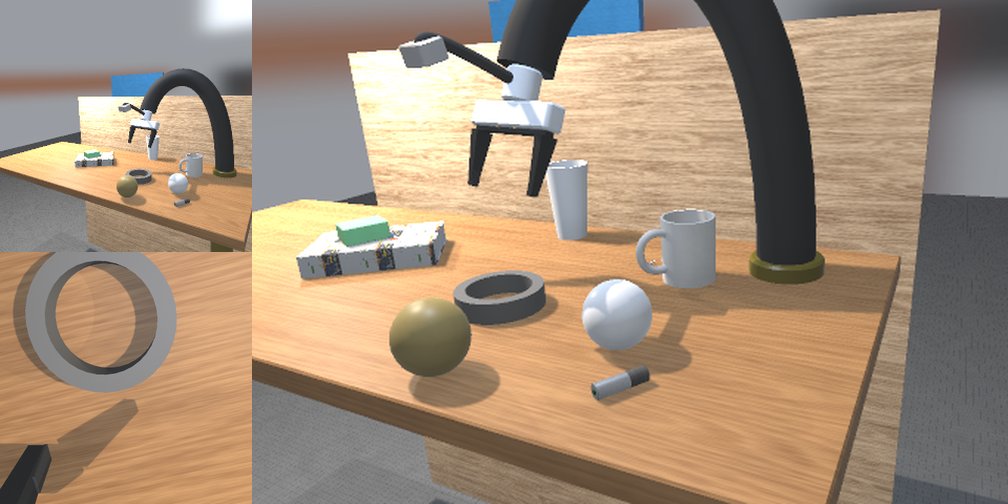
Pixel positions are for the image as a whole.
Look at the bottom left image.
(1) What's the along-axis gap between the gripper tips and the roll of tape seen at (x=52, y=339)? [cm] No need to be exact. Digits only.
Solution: 11
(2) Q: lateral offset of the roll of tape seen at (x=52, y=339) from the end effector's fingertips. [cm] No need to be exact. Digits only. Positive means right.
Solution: -8
